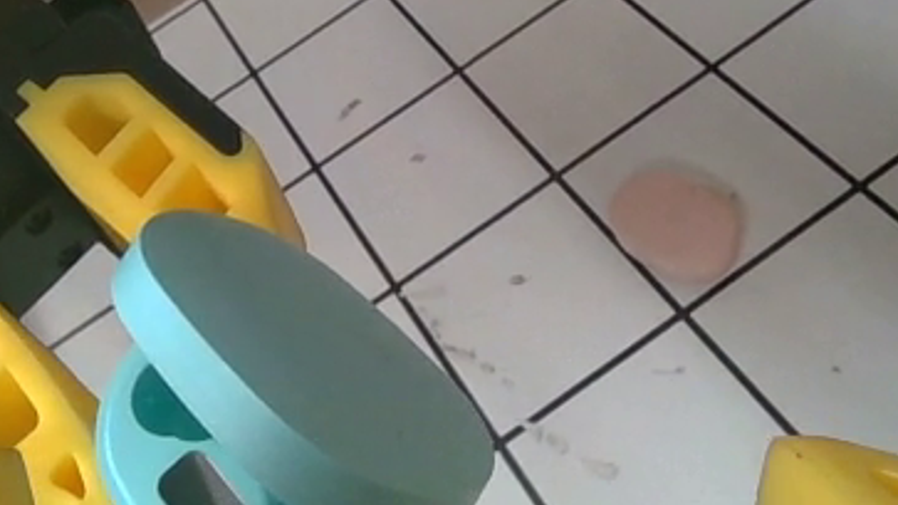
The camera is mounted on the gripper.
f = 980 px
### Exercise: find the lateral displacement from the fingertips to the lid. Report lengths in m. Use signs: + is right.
-0.011

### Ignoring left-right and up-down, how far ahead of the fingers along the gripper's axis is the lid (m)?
0.026

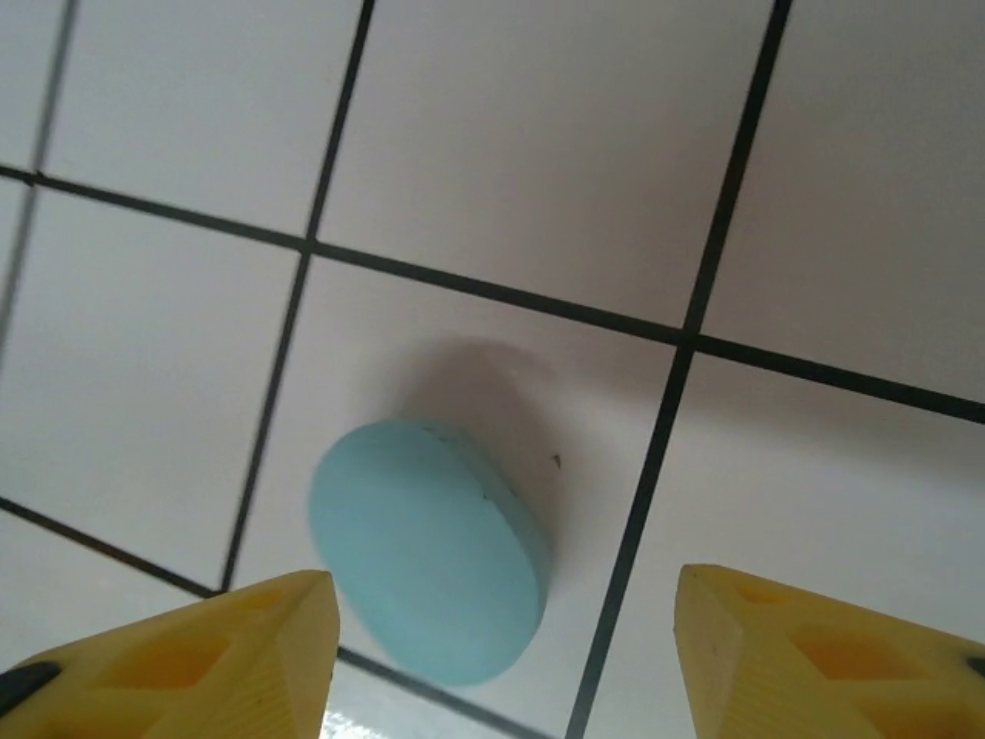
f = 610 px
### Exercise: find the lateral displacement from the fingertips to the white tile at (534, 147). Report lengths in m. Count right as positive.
0.008

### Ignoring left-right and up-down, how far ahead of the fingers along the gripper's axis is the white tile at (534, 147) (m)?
0.087

